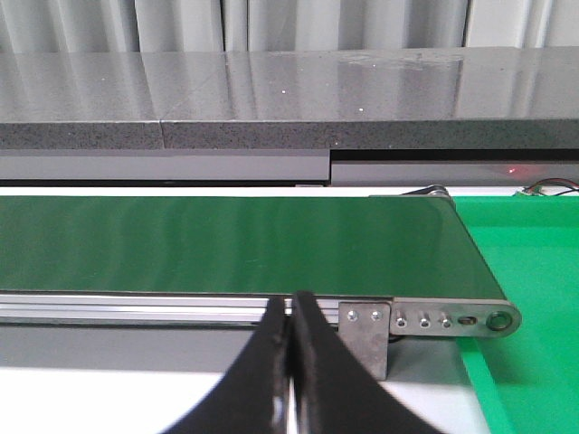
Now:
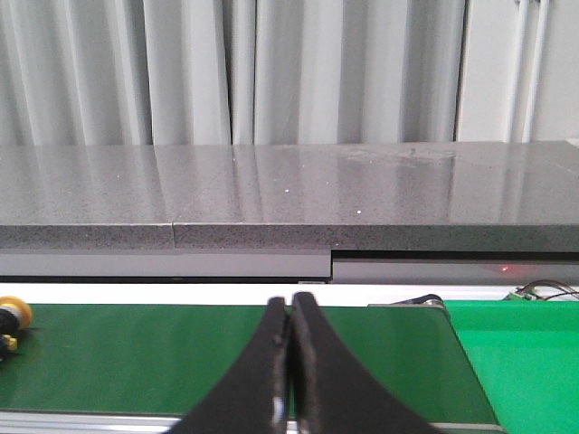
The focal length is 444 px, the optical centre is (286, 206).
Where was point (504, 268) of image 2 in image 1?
[511, 170]
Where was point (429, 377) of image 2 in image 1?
[432, 259]
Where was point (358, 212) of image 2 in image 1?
[360, 109]
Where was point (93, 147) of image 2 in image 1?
[76, 54]
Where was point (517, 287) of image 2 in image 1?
[523, 187]
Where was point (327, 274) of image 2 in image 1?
[326, 177]
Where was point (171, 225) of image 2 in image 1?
[159, 122]
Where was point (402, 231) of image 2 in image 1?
[406, 127]
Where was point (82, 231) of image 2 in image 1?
[65, 130]
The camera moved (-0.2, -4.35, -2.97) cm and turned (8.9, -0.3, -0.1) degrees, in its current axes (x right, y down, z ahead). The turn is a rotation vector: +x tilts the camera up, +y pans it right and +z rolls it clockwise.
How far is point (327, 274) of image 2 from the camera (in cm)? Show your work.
In image 1: (326, 177)
Lens distortion: small
Corrected for the turn = (326, 177) rotated by (-8.9, 0.3, 0.1) degrees = (328, 246)
Disparity in y = 246 - 274 = -28 px
Pixels from centre = 246 - 206 = 40 px
Depth = (focal length · move down - pixels from centre · move ahead) / disparity = (444 · (-4.35) - 40 · (-2.97)) / (-28) = (-1931.4 - (-118.8)) / (-28) = -1812.6 / (-28) = 64.7 cm
